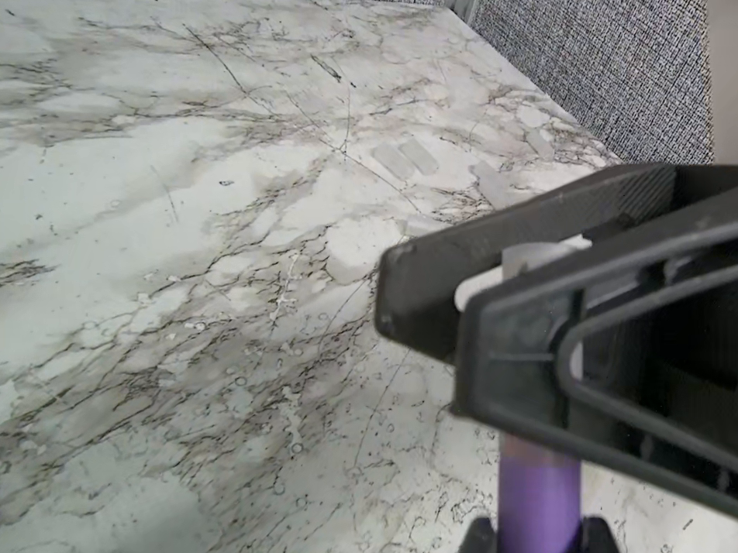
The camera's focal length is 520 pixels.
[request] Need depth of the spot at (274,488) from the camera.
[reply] It's 27.5 cm away.
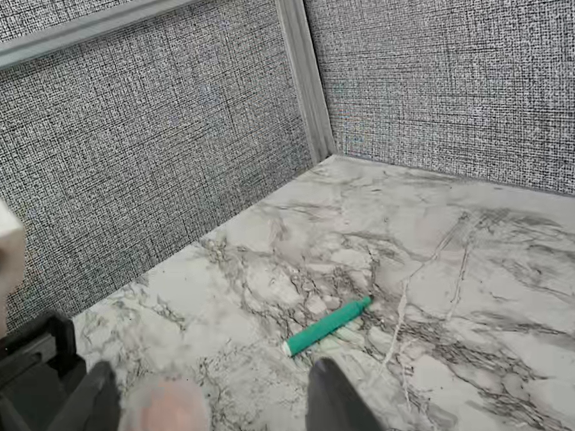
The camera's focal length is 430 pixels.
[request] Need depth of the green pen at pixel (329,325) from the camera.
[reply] It's 51.3 cm away.
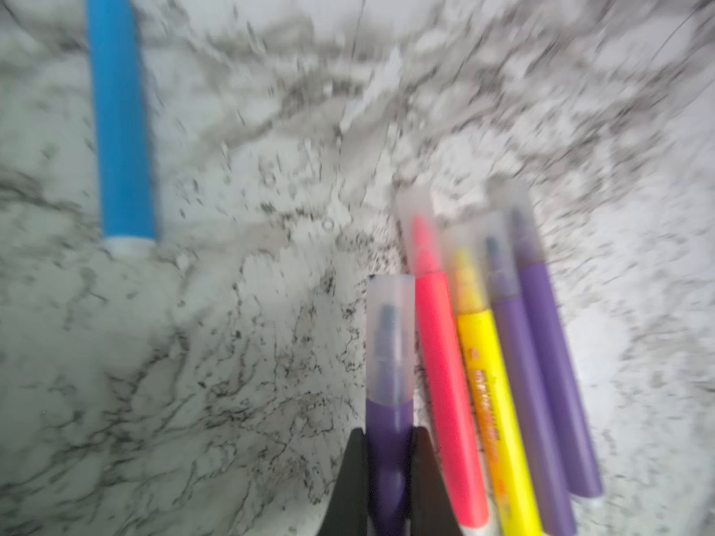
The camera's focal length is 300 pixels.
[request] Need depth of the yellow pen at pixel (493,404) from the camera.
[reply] It's 11.7 cm away.
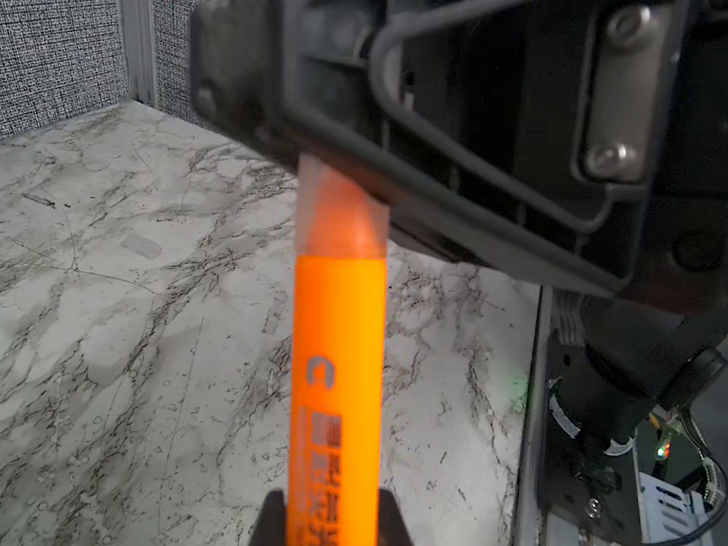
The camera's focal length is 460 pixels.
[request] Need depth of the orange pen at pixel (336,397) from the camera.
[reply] It's 7.3 cm away.
